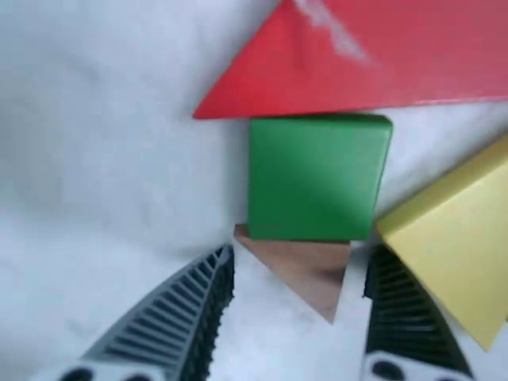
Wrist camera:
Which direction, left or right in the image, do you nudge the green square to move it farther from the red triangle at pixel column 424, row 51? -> Left
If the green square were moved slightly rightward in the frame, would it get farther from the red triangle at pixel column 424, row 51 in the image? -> No
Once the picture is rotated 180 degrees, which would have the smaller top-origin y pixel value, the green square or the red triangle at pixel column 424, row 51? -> The green square
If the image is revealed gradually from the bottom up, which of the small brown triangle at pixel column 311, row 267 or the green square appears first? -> The small brown triangle
